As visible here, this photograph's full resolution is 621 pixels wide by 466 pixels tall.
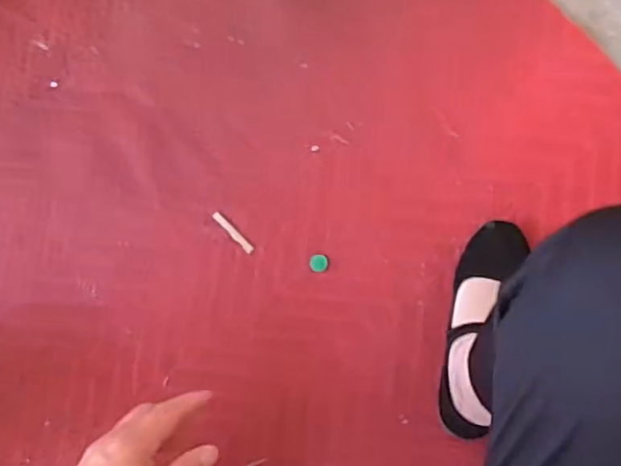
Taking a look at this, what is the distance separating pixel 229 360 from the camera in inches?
30.07

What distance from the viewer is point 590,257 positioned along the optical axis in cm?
32.9

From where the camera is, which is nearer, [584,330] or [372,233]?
[584,330]

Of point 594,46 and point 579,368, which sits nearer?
point 579,368

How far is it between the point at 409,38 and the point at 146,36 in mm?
337

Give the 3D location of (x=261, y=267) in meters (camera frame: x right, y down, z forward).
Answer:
(-0.058, 0.043, 0.779)

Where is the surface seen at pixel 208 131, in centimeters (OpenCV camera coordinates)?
(-12.8, -12.7, 81.5)

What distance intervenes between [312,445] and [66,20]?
24.42 inches

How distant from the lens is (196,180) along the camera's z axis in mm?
806

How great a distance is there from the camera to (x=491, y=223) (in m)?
0.731

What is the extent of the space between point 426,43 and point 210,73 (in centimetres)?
27.4

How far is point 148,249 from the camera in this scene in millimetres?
797

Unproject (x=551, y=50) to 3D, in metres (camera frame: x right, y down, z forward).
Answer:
(0.293, -0.221, 0.779)

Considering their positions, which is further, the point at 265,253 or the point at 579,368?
the point at 265,253

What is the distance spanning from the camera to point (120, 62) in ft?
2.763

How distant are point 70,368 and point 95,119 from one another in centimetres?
31.5

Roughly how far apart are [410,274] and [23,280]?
0.482 metres

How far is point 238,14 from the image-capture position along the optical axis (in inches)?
32.78

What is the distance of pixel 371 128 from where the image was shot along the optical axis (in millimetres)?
786

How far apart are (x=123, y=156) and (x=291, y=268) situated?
260mm

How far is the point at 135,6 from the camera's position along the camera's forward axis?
84.4 cm
